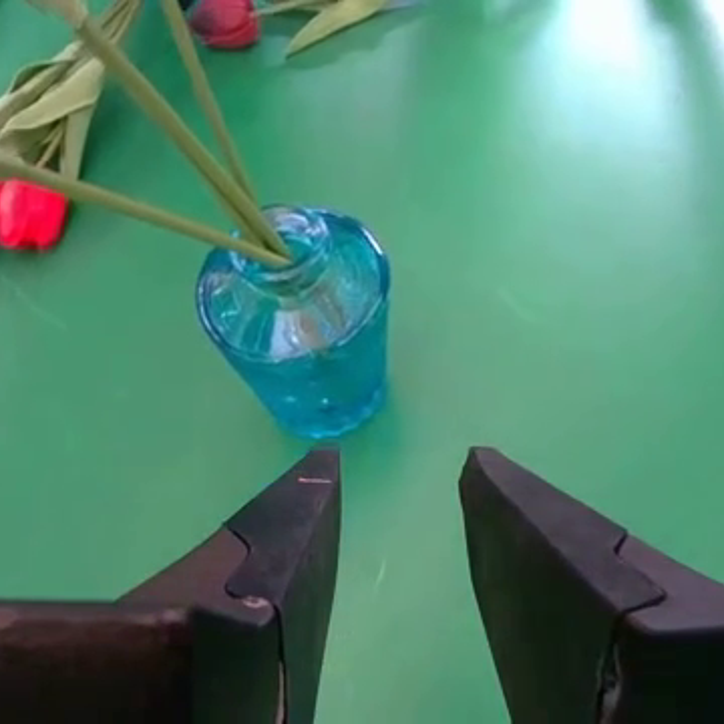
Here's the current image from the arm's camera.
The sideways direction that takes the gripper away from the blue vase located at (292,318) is right.
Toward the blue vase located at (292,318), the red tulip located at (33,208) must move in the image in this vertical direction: down.
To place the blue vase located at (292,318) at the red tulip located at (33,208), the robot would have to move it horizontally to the left in the image.
